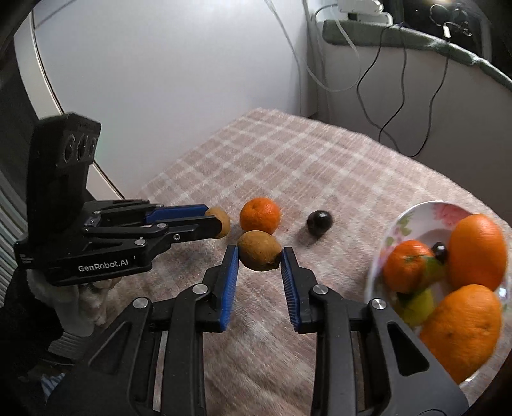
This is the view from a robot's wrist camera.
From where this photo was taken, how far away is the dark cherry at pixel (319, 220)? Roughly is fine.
17 centimetres

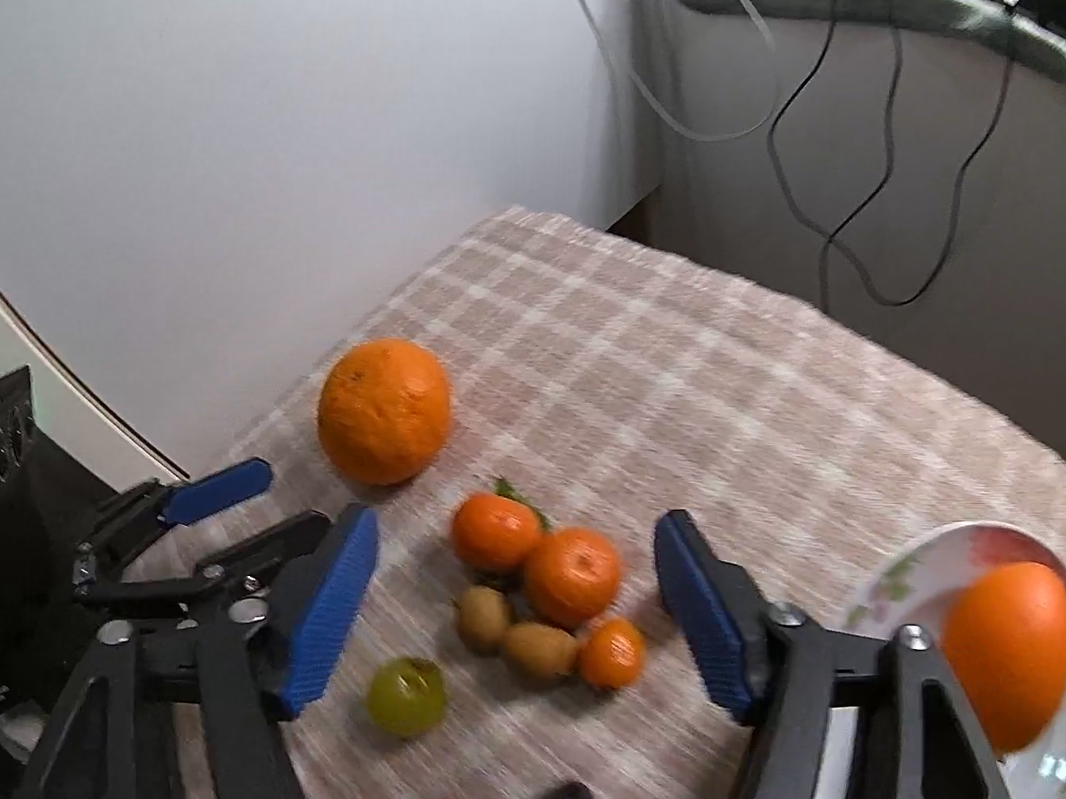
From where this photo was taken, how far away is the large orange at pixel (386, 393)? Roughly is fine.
22 centimetres

